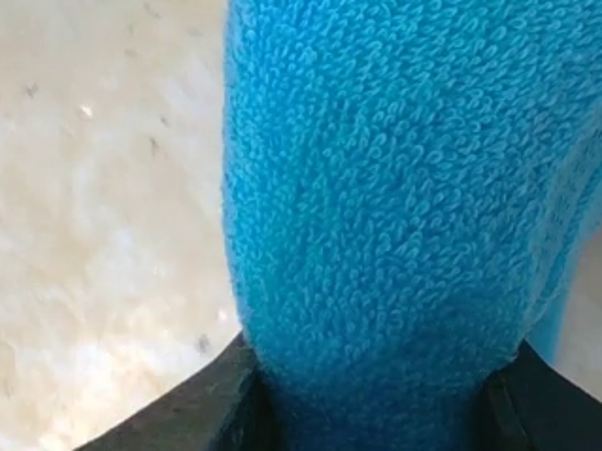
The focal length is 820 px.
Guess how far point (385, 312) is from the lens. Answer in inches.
4.4 inches
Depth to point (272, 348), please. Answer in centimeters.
11.0 centimeters
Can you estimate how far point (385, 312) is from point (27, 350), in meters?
0.137 meters
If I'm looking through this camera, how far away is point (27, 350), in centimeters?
22.1 centimeters
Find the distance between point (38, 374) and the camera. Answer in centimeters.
22.3 centimeters
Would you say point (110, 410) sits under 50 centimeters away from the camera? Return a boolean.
true
